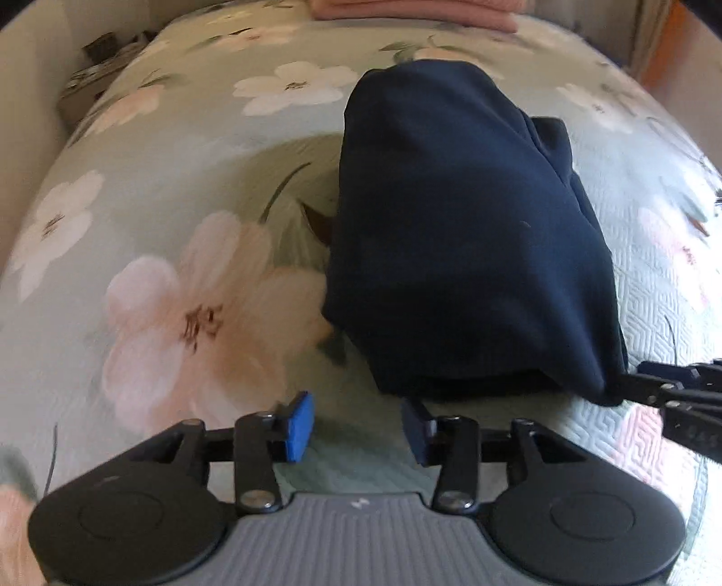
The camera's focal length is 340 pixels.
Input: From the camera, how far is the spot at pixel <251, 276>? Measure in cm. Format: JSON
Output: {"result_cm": 26.7}
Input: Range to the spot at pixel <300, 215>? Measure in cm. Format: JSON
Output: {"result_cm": 29.6}
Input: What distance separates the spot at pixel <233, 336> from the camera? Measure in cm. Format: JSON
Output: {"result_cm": 24.4}
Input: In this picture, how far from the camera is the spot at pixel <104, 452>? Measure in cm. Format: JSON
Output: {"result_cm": 19.7}
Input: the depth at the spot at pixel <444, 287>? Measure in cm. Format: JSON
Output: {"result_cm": 17.2}
